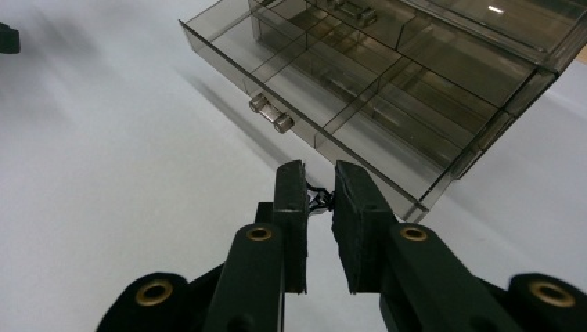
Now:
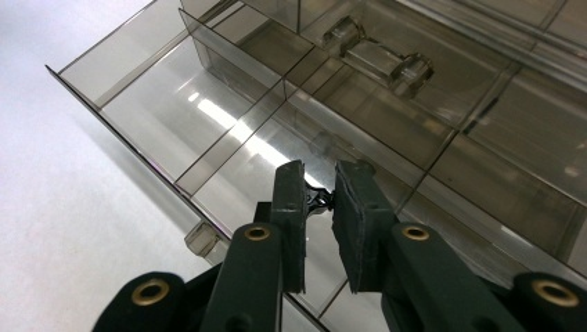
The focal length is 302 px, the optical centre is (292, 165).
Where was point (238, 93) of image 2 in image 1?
[276, 55]
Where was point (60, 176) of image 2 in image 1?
[164, 94]
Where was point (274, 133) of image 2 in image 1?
[298, 78]
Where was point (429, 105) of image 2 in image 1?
[377, 35]
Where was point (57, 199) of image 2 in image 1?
[162, 105]
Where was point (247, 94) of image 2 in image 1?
[282, 54]
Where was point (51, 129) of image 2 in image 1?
[158, 69]
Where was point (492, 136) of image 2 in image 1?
[405, 47]
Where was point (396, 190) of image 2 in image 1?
[369, 103]
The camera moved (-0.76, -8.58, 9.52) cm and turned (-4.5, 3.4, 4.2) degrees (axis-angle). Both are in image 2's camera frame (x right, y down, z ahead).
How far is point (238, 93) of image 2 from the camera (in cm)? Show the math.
In image 1: (276, 55)
Lens distortion: small
Corrected for the turn = (276, 55) rotated by (4.5, -3.4, -4.2) degrees = (248, 29)
Disparity in y = 29 - 93 = -64 px
Pixels from centre = 29 - 165 = -136 px
Depth = (focal length · move down - pixels from centre · move ahead) / disparity = (302 · (-8.58) - (-136) · 9.52) / (-64) = (-2591.16 - (-1294.72)) / (-64) = -1296.44 / (-64) = 20.3 cm
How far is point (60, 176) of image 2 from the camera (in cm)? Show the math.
In image 1: (164, 94)
Lens distortion: small
Corrected for the turn = (164, 94) rotated by (4.5, -3.4, -4.2) degrees = (133, 77)
Disparity in y = 77 - 176 = -99 px
Pixels from centre = 77 - 165 = -88 px
Depth = (focal length · move down - pixels from centre · move ahead) / disparity = (302 · (-8.58) - (-88) · 9.52) / (-99) = (-2591.16 - (-837.76)) / (-99) = -1753.4 / (-99) = 17.7 cm
